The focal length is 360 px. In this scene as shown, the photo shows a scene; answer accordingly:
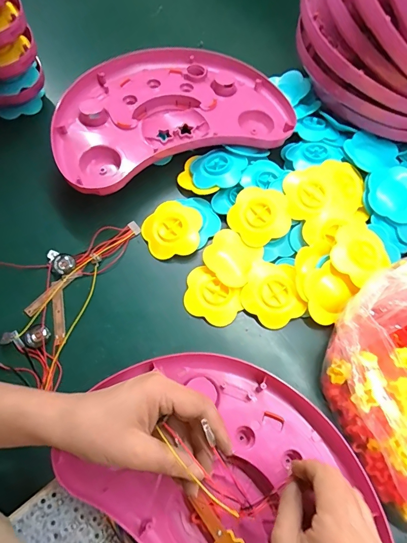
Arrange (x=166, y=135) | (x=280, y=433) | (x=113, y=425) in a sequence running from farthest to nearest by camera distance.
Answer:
(x=166, y=135) → (x=280, y=433) → (x=113, y=425)

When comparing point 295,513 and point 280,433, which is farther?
point 280,433

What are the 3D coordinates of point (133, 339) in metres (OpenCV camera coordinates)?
(-0.084, 0.082, 0.433)

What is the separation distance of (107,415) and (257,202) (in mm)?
314

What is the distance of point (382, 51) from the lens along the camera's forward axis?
17.56 inches

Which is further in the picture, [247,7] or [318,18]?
[247,7]

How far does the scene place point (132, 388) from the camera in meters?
0.285

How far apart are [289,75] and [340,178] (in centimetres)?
22.3

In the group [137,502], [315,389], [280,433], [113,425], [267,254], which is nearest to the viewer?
[113,425]

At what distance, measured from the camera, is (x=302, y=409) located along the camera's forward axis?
0.366 metres

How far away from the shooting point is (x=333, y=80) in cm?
52.2

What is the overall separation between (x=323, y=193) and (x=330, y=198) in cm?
1.3

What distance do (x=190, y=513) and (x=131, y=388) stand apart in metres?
0.148

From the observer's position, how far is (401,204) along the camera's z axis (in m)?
0.493

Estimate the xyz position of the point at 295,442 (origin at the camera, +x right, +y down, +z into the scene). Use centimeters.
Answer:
(9.1, 16.9, 35.6)

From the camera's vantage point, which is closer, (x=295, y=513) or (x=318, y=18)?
(x=295, y=513)

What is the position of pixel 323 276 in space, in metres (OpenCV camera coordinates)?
(0.145, 0.006, 0.435)

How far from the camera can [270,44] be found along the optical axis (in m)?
0.739

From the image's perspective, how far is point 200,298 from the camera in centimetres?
44.0

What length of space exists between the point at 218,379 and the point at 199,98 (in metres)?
0.414

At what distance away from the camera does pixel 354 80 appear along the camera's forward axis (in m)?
0.498

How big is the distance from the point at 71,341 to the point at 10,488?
15.8cm

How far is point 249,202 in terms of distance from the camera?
473 mm
